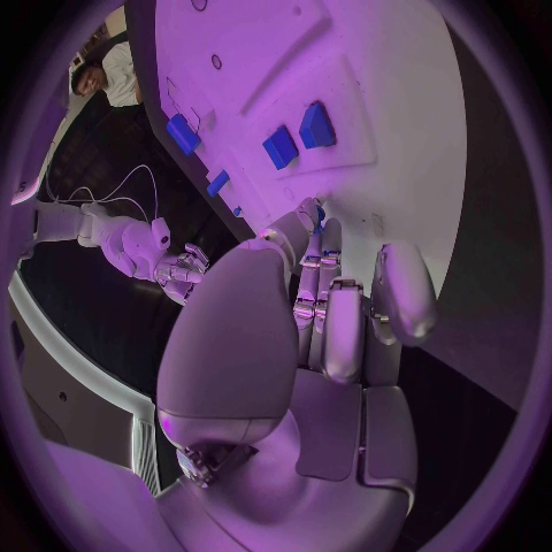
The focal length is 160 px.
(1) I'd like to know the distance between pixel [280, 136] and pixel [320, 147]. (in cm) Leave out the unit.
Solution: 3.0
(2) which is nearer, pixel [334, 191] or pixel [280, 136]
Solution: pixel [280, 136]
(3) How far into the scene is pixel [140, 231], counting from the camera? (in cm) Leave out the unit.
Solution: 26.6
(4) Please estimate how far pixel [334, 191] lies from pixel [140, 231]. (in cm) Leave out the unit.
Solution: 38.6
(5) does the camera sit more than 3 centimetres from pixel [351, 123]
Yes or no?
Solution: Yes.
(6) How far back from the lens is pixel [338, 196]? (in cm) Leave out the unit.
Solution: 12.4
